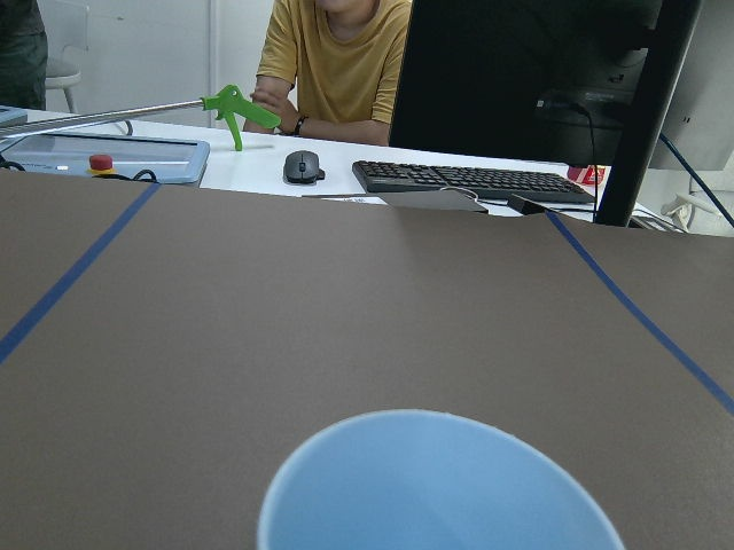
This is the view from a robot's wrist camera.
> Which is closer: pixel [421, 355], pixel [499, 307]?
Pixel [421, 355].
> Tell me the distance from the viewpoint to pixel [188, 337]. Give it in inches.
12.1 inches.
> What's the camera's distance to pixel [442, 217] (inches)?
21.2 inches.
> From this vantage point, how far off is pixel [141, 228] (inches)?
16.9 inches.
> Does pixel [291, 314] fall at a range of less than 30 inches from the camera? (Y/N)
Y.
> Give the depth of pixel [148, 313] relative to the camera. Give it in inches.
12.8 inches.
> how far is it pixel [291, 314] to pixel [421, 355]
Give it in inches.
3.5 inches.
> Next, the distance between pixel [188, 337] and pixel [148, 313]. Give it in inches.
1.5 inches.
